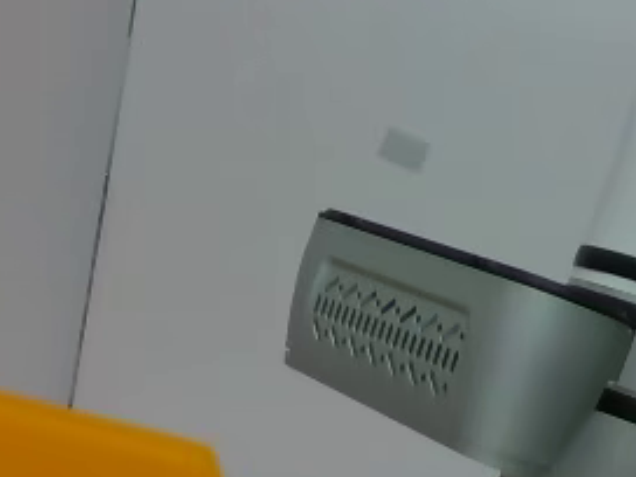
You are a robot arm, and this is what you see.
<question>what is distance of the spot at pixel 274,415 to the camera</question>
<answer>approx. 94.9 centimetres</answer>
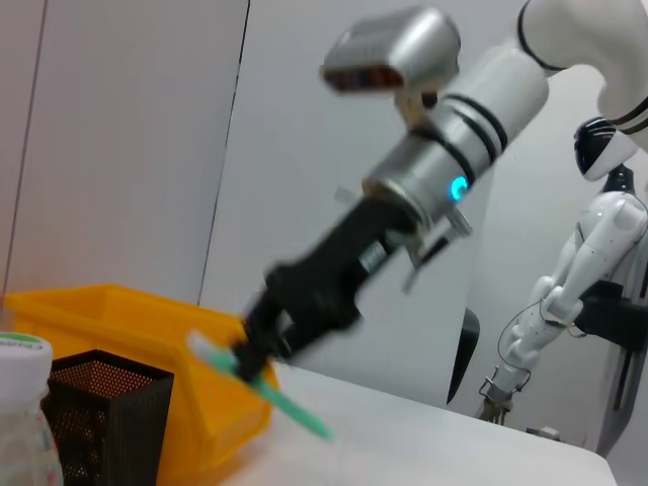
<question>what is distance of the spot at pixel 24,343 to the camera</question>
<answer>approx. 24.4 centimetres</answer>
